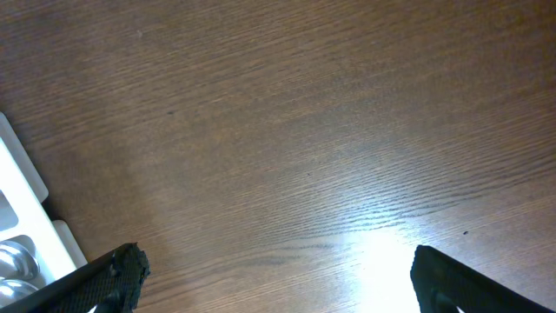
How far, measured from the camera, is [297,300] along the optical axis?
292 millimetres

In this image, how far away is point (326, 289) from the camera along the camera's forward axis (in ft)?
0.958

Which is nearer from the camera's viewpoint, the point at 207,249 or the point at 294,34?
the point at 294,34

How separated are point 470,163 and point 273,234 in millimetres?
205

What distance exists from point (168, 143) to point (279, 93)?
106 millimetres

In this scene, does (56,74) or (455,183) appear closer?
(56,74)

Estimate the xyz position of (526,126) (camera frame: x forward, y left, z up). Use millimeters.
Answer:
(269, -242, 28)

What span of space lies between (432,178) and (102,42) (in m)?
0.319

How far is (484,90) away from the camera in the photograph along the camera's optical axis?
0.259 meters

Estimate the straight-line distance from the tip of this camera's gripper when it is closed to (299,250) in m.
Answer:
0.196

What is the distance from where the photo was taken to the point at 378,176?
0.270 metres

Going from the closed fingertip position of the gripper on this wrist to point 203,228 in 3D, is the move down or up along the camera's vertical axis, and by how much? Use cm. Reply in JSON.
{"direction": "down", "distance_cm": 3.4}

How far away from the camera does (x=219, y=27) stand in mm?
231

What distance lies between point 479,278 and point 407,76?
219 mm

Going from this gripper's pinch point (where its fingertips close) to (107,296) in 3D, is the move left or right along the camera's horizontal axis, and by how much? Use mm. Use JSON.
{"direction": "left", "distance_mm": 46}

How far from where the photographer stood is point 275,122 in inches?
9.89

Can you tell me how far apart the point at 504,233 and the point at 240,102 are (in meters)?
0.304

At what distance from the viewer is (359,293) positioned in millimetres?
296

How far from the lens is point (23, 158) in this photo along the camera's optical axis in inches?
9.15

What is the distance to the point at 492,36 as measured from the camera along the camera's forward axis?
0.248 meters

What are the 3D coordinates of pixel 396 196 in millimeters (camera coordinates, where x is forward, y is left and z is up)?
(275, -119, -40)

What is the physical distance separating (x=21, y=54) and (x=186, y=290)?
252mm

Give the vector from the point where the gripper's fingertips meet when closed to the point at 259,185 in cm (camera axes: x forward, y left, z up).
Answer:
(16.8, 1.5, 0.7)

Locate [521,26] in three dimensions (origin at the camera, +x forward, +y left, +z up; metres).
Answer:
(0.248, -0.219, 0.114)

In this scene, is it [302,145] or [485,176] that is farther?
[485,176]
